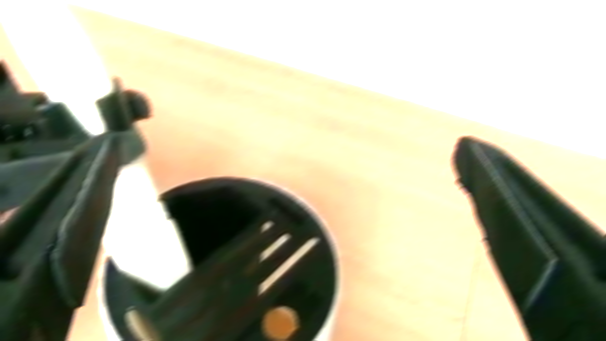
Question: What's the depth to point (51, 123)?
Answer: Approximately 210 mm.

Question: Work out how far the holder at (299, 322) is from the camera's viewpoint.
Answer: Approximately 277 mm.

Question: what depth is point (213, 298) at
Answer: Approximately 266 mm.

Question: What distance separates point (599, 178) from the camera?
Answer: Approximately 665 mm.

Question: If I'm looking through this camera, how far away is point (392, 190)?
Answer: Approximately 616 mm.

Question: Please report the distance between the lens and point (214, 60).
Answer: Approximately 784 mm.

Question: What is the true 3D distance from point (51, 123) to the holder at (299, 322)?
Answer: Approximately 182 mm.

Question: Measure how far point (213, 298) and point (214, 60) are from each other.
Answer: Approximately 596 mm.

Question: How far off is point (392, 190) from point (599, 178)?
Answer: Approximately 300 mm.

